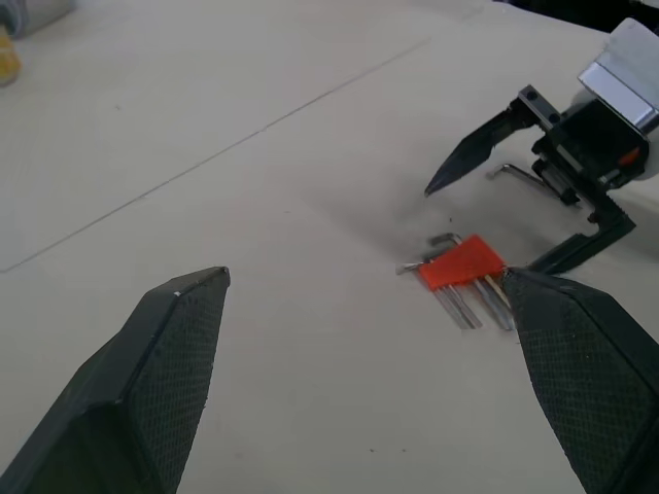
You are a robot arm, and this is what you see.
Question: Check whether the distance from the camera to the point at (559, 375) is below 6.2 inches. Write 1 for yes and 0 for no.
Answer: 1

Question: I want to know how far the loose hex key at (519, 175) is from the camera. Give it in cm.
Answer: Roughly 31.0 centimeters.

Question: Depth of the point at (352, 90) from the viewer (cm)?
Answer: Roughly 39.9 centimeters.

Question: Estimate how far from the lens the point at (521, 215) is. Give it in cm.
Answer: Roughly 27.9 centimeters.

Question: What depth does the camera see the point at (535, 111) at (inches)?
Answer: Roughly 9.3 inches.

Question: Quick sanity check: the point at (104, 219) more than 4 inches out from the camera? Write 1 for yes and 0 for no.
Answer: 1

